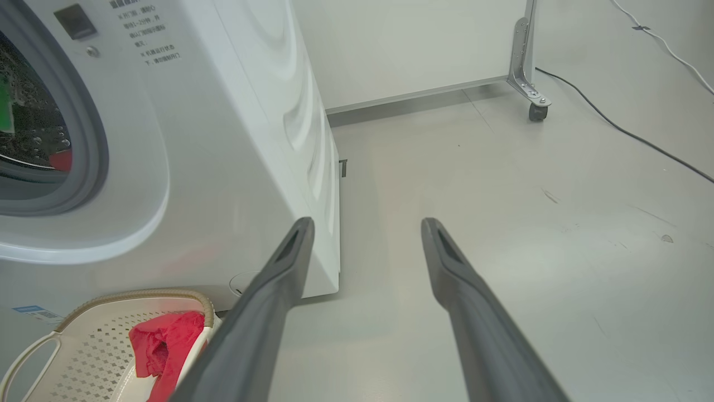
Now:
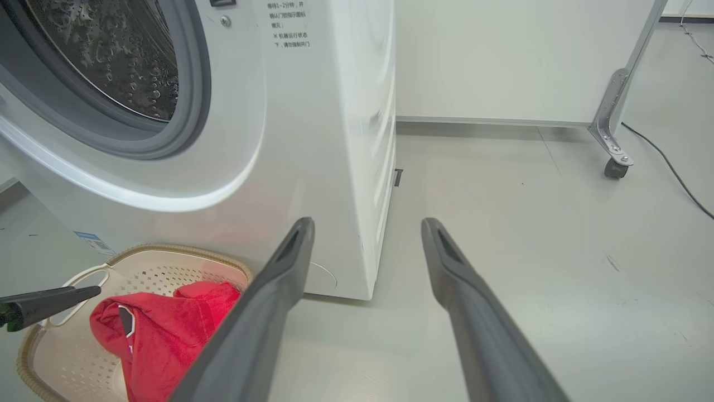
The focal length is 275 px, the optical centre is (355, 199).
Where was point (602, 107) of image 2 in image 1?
[513, 58]
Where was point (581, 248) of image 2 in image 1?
[520, 191]
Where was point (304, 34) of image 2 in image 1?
[171, 46]
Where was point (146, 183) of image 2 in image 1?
[70, 237]
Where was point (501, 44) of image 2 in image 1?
[408, 18]
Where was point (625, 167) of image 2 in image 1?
[544, 108]
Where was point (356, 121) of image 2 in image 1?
[261, 123]
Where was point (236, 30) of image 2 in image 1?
[104, 58]
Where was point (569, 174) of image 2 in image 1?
[499, 126]
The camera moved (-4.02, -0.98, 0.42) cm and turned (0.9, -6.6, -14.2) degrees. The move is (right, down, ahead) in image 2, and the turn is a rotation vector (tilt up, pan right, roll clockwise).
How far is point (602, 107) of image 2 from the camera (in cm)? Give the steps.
In image 1: (513, 58)
Lens distortion: too large to triangulate
Depth ≈ 70.4 cm
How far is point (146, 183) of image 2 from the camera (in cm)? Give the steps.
In image 1: (70, 237)
Lens distortion: too large to triangulate
Depth ≈ 37.9 cm
